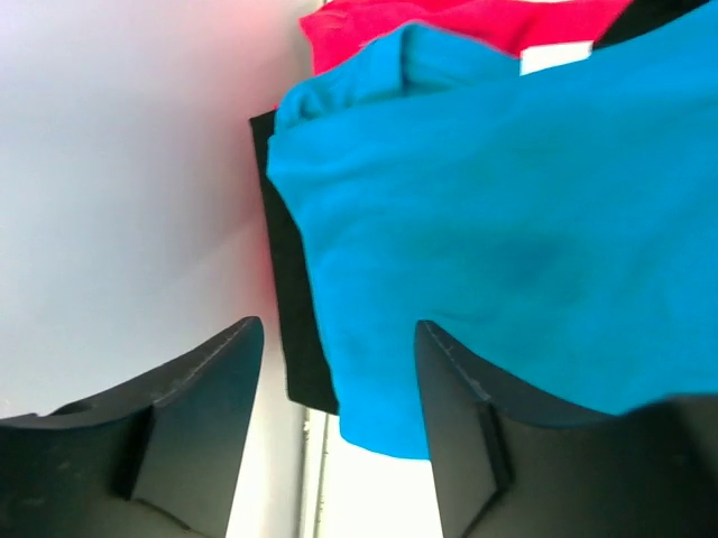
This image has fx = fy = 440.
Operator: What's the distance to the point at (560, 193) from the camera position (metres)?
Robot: 0.185 m
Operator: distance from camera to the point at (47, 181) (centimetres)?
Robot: 18.3 cm
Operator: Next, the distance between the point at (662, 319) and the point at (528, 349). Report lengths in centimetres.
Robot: 5.4 cm
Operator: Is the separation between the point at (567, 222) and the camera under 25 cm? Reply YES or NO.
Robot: YES
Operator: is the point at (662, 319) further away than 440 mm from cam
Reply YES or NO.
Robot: NO
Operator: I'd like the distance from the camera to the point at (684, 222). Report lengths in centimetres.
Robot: 17.5 cm
